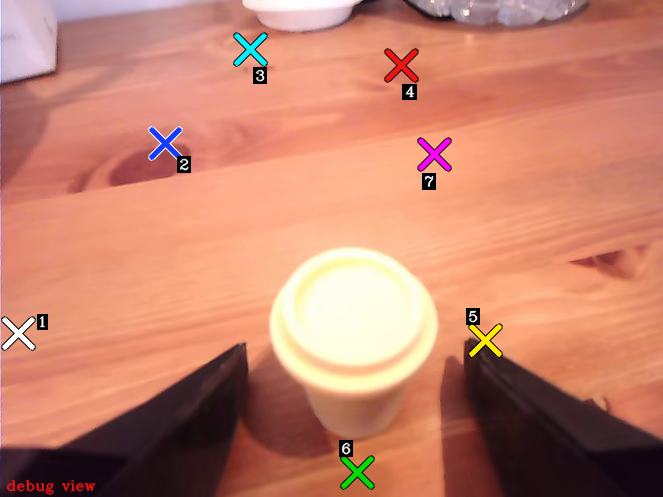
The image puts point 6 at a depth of 11.7 cm.
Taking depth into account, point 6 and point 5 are 5.5 cm apart.
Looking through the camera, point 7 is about 21.4 cm away.
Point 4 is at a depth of 28.2 cm.
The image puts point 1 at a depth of 15.5 cm.
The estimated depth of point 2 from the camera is 23.5 cm.
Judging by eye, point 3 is 31.5 cm from the camera.
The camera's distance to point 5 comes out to 14.2 cm.
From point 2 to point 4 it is 14.5 cm.
